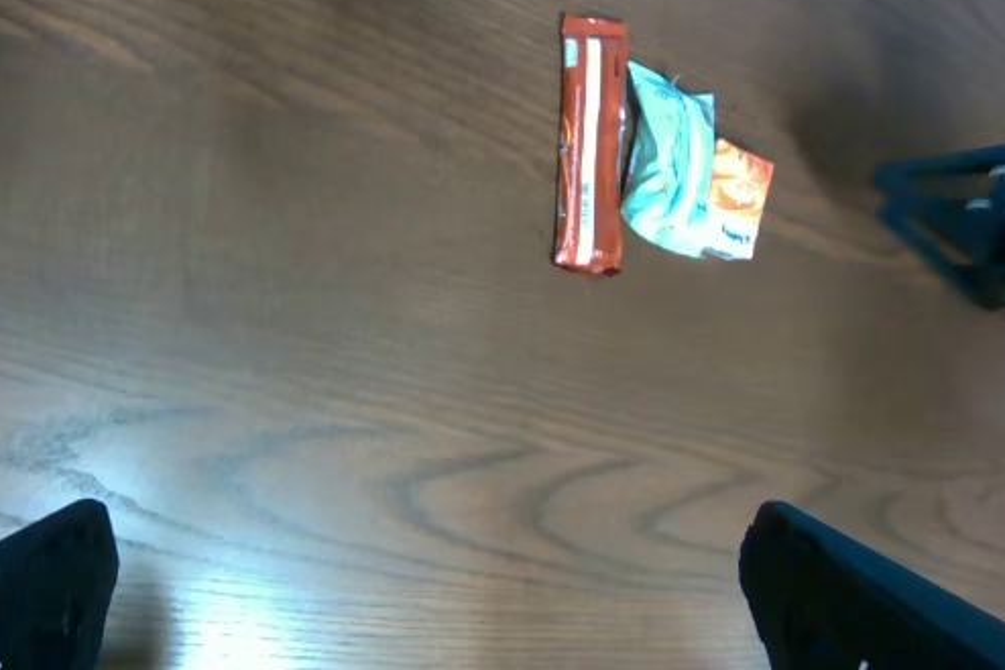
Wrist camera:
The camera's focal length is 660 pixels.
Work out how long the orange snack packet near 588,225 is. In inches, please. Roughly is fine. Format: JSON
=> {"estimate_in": 7}
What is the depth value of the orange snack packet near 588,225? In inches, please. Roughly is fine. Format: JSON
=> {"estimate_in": 18}
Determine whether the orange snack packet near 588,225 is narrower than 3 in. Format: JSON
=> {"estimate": true}
